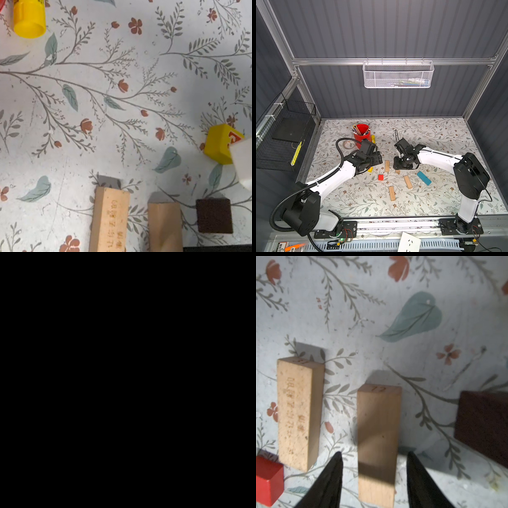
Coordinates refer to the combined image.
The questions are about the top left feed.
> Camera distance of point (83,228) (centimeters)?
22.2 centimeters
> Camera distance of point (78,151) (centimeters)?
23.1 centimeters
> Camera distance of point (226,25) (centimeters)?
35.9 centimeters
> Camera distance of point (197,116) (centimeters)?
31.1 centimeters
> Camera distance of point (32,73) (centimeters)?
21.9 centimeters
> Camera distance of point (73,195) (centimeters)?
22.2 centimeters
